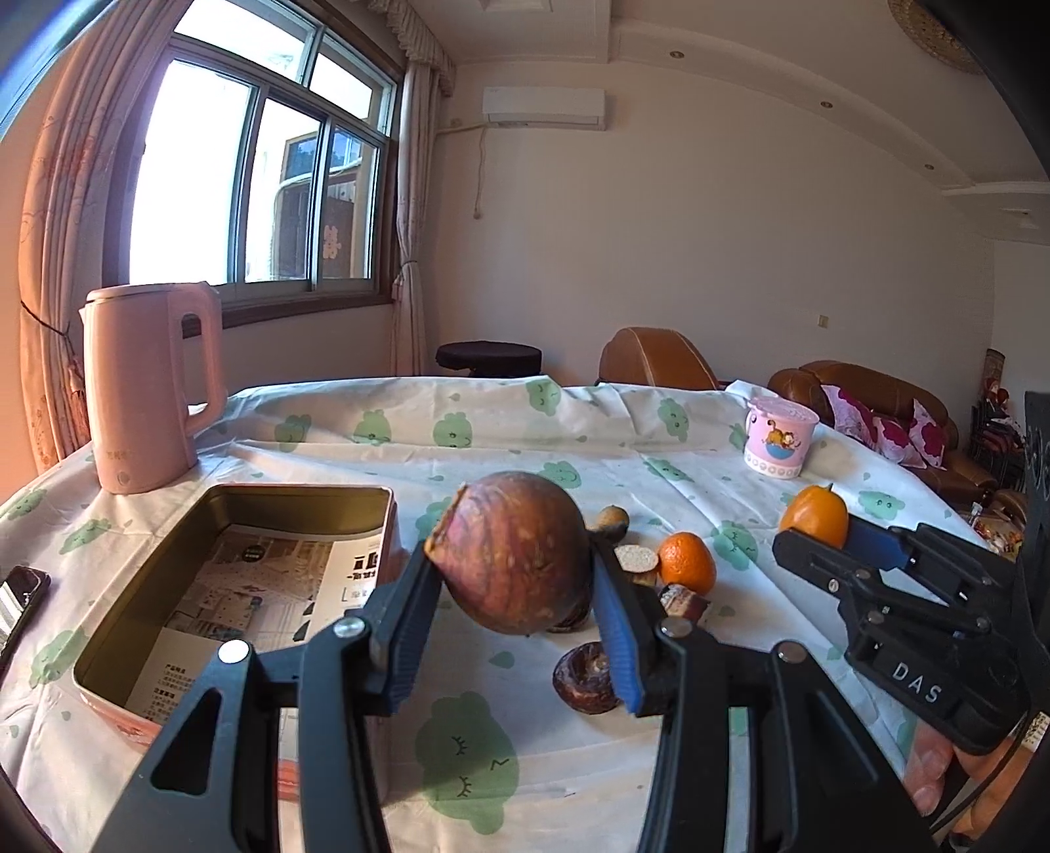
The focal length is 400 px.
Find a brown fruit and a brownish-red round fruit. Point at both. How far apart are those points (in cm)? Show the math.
Brown fruit: at (581, 679), depth ≈ 16.1 cm
Brownish-red round fruit: at (508, 546), depth ≈ 9.8 cm
Offset in the image plane ≈ 8.8 cm
Depth offset = 16.1 − 9.8 = 6.3 cm
Distance = √(offset in the image plane² + depth offset²) = √(8.8² + 6.3²) = 10.8 cm
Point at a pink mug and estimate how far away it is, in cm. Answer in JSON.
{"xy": [781, 428], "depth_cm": 40.8}
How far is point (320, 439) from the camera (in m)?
0.408
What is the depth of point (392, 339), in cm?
232.4
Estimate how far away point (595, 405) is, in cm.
49.1
